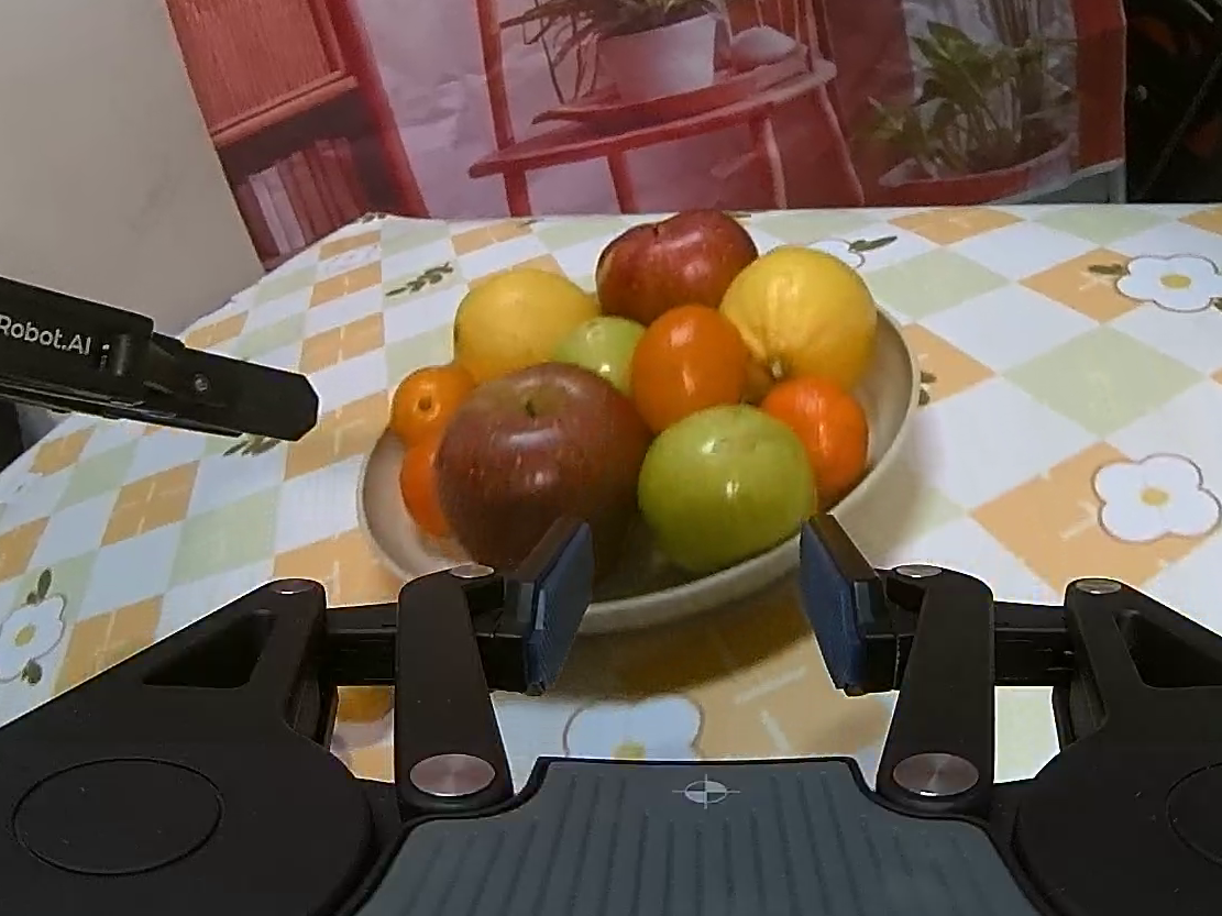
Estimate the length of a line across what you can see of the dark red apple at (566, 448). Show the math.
Real size ≈ 6.2 cm
Edge pixels: (436, 497), (643, 420)
Size in the image = √((643 - 436)² + (497 - 420)²) = 221 px
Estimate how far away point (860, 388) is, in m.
0.278
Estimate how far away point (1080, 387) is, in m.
0.267
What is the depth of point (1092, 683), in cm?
6.8
